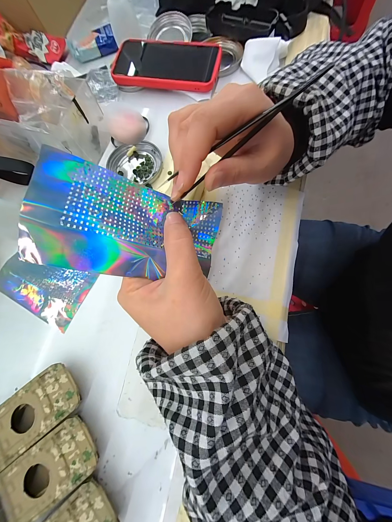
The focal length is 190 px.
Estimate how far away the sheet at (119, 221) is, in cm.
13.0
